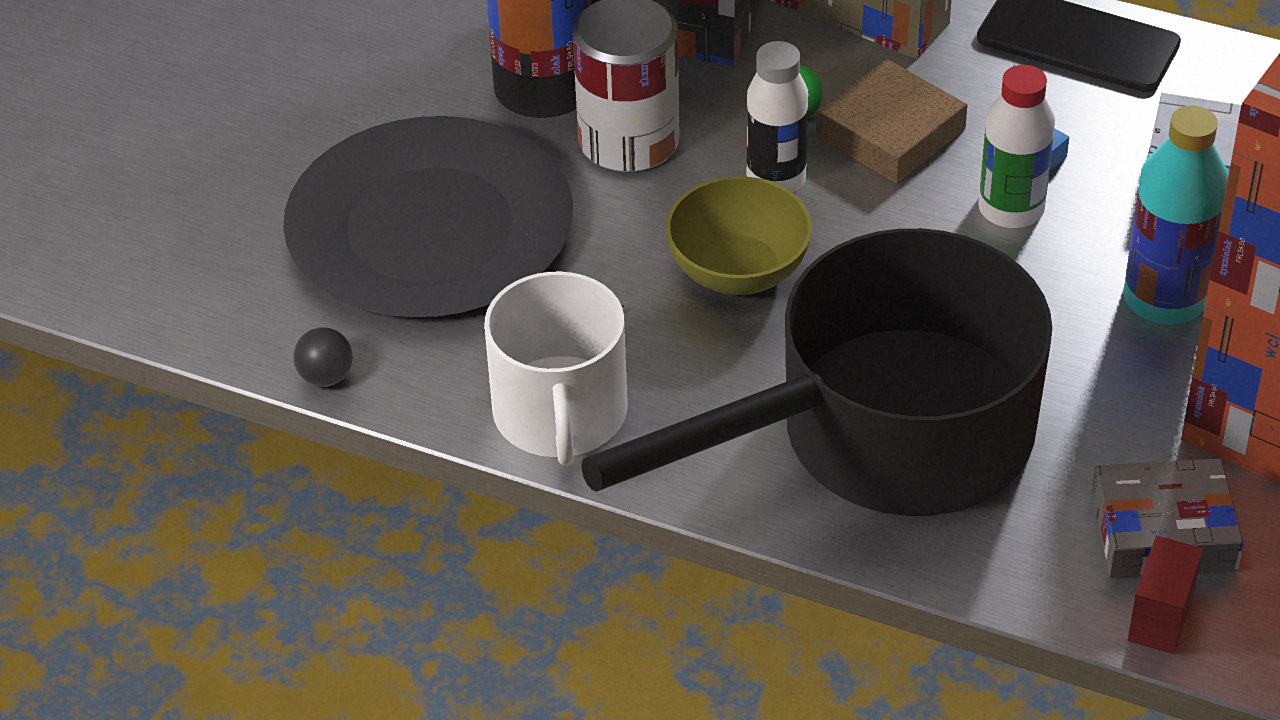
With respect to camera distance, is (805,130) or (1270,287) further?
(805,130)

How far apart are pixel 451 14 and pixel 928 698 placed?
0.825 m

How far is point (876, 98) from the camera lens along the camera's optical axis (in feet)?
6.590

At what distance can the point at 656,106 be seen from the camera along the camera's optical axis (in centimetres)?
195.6

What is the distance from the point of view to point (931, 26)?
2072 millimetres

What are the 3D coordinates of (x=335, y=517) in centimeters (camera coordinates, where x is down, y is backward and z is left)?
(15.5, -271.1, 29.9)

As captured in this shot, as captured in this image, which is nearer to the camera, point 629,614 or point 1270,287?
point 1270,287

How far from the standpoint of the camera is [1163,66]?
2.052 meters

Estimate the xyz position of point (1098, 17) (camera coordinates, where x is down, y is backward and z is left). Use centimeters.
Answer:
(-26.0, -209.2, -34.8)

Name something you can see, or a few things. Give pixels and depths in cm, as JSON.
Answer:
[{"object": "can", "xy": [627, 84], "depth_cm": 193.2}, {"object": "mug", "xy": [556, 339], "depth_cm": 185.7}]

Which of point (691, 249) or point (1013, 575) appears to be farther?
point (691, 249)

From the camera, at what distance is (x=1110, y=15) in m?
2.093

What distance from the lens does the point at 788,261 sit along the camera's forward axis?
1.876 meters

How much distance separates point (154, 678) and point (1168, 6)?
4.692 feet

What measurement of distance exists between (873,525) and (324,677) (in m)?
0.944

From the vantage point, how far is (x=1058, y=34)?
6.822 ft

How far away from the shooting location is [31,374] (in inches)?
112.30

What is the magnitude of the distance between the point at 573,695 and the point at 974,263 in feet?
2.872
